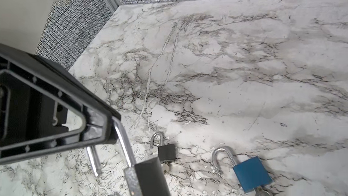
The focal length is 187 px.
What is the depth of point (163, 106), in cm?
39.1
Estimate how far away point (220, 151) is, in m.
0.30
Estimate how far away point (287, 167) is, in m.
0.25
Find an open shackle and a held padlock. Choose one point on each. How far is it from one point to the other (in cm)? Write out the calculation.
Open shackle: pixel (124, 143), depth ≈ 9.8 cm
Held padlock: pixel (148, 191), depth ≈ 8.4 cm
Offset across the image ≈ 2.3 cm
Depth offset = 9.8 - 8.4 = 1.4 cm
Distance = sqrt(offset across the image^2 + depth offset^2) = sqrt(2.3^2 + 1.4^2) = 2.7 cm
